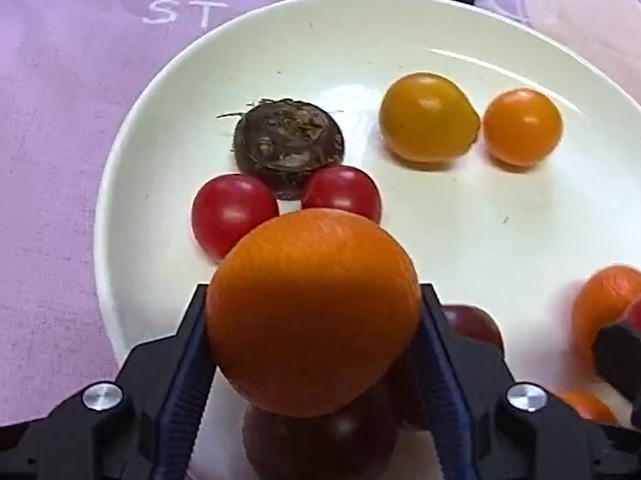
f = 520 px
Advising a photographer using on-camera flash on two matching objects: which risks being overexposed, the red tomato at 234,204 or the big orange at 313,303?

the big orange

Is the strip of image to the left of the white plate at 501,242 narrower than the strip to its right?

no

